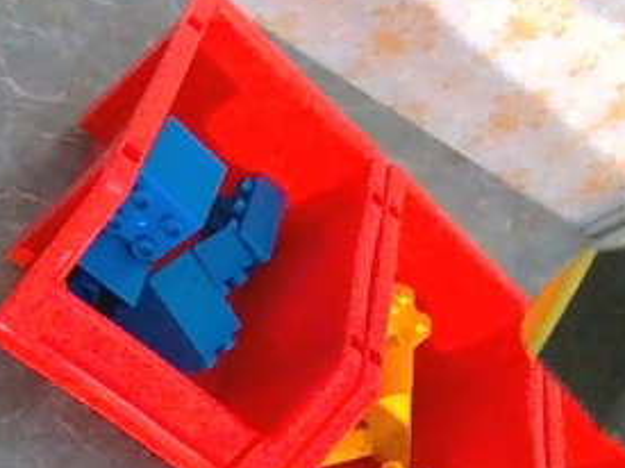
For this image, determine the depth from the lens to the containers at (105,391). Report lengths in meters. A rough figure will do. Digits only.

0.30

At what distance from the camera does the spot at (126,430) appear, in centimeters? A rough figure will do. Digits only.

31

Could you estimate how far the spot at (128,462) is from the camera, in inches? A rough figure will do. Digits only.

13

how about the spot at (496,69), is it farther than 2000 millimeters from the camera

no

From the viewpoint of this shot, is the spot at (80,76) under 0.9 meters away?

yes

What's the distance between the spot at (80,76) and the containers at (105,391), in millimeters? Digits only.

185

